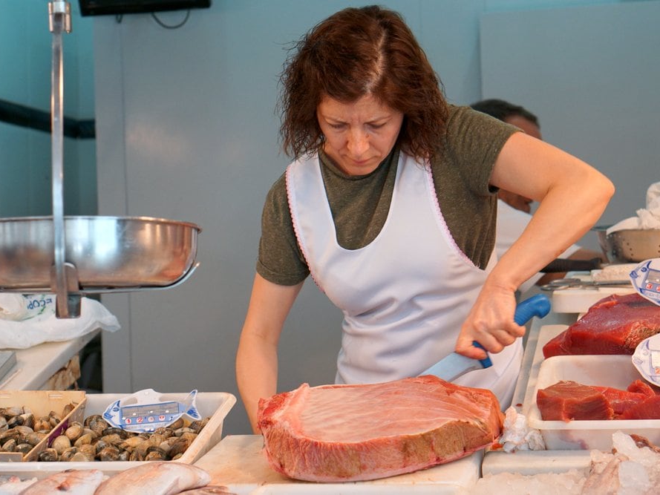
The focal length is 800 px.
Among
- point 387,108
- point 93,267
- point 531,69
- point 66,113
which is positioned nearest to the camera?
point 93,267

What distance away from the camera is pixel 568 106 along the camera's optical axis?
4176 mm

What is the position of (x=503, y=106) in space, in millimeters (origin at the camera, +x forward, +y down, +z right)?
(3492, -617, 760)

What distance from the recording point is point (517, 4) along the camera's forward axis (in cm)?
436

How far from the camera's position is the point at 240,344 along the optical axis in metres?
2.09

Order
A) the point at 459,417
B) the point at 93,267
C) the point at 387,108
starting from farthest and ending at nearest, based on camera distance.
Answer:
the point at 387,108, the point at 459,417, the point at 93,267

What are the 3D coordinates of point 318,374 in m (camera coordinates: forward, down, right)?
(4.52, 0.72, -0.06)

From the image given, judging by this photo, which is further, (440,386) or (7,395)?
(7,395)

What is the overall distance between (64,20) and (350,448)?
0.77m

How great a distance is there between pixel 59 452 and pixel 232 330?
298cm

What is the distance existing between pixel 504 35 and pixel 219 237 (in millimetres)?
1929

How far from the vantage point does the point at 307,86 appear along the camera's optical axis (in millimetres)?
1859

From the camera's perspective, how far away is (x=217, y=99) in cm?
460

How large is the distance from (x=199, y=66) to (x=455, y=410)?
3.61m

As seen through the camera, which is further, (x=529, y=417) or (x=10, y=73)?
(x=10, y=73)

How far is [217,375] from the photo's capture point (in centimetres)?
465

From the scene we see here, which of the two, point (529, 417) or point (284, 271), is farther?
point (284, 271)

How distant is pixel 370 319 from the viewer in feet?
6.78

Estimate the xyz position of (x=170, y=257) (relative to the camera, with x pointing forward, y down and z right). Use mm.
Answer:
(1090, 14, -216)

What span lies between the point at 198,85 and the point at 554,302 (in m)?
2.86

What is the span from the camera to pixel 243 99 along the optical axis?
4.58m

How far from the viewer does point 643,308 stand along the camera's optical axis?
6.16 feet

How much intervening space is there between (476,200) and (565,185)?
0.27 m
